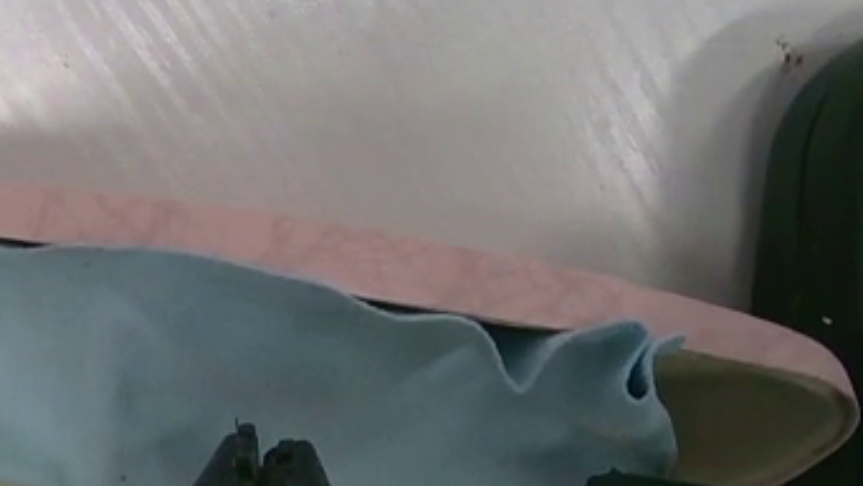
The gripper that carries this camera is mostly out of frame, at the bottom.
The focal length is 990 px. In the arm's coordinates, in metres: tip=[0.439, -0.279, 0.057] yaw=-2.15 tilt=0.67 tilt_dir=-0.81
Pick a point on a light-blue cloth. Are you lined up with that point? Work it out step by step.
Light-blue cloth: at (461, 434)
Spot straight below the gripper: (244, 399)
Offset right in the image ≈ 0.030 m
Offset up in the image ≈ 0.003 m
Image right, in the arm's axes = (cos(yaw), sin(yaw)) = (cos(-2.15), sin(-2.15)) = (-0.547, -0.837)
Image up, in the arm's axes = (-sin(yaw), cos(yaw)) = (0.837, -0.547)
Move = offset right * image right + offset up * image up = 0.030 * (-0.547, -0.837) + 0.003 * (0.837, -0.547) = (-0.014, -0.027) m
Target = tip + move = (0.439, -0.279) + (-0.014, -0.027) = (0.425, -0.306) m
Length of the move = sqrt((-0.014)^2 + (-0.027)^2) = 0.030 m
Lined up (within 0.02 m)? 0.030 >= 0.02, so no
